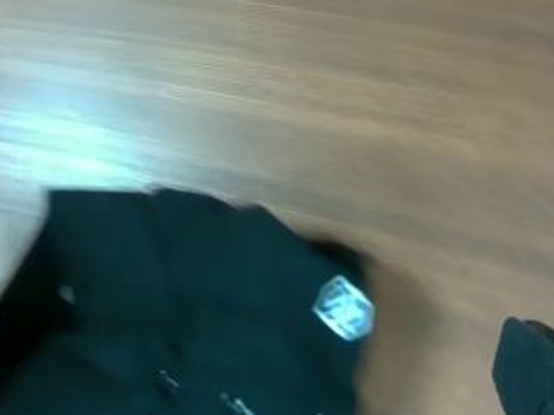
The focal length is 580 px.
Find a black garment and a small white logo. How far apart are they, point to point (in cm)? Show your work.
Black garment: at (160, 348), depth ≈ 28.6 cm
Small white logo: at (341, 305), depth ≈ 27.2 cm
Difference across the image ≈ 9.1 cm
Depth difference = 28.6 - 27.2 = 1.4 cm
Straight-line distance = sqrt(difference across the image^2 + depth difference^2) = sqrt(9.1^2 + 1.4^2) = 9.2 cm
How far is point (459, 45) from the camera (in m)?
0.354
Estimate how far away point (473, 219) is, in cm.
32.5
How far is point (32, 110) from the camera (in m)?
0.425
